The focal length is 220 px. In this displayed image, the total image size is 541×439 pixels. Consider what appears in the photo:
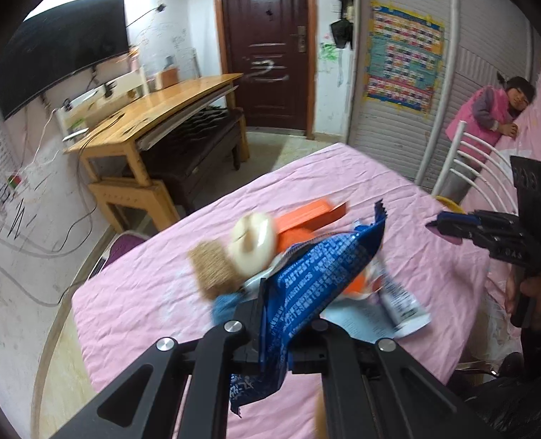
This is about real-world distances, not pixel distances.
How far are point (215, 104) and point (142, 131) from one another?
1.518 metres

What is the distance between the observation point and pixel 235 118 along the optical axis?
1365mm

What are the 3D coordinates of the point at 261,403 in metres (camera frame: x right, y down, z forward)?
(-0.009, 0.159, 0.140)

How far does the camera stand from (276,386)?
0.074m

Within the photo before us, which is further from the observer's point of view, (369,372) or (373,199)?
(373,199)

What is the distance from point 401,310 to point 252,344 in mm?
188

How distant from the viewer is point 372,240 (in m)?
0.075

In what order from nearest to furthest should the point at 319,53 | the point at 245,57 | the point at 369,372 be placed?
the point at 369,372 < the point at 319,53 < the point at 245,57

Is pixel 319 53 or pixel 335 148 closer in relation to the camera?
pixel 335 148

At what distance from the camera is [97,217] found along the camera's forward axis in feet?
3.594

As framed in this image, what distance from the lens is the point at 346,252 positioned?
0.241ft

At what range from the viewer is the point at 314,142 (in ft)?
6.553

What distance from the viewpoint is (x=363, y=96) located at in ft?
3.717

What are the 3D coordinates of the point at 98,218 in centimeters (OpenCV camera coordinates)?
(-111.7, -2.2, 110.3)

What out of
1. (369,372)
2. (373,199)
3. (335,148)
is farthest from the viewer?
(335,148)

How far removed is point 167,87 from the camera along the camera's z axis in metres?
1.294

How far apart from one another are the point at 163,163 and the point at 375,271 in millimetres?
1036

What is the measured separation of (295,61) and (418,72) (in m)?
1.076

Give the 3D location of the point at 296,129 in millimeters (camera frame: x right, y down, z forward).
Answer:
(252, -901, 2064)

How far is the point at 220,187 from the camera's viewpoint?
60.59 inches

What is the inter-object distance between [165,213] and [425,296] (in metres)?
1.000

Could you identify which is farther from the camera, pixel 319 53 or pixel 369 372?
pixel 319 53

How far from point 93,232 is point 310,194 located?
141.8 centimetres
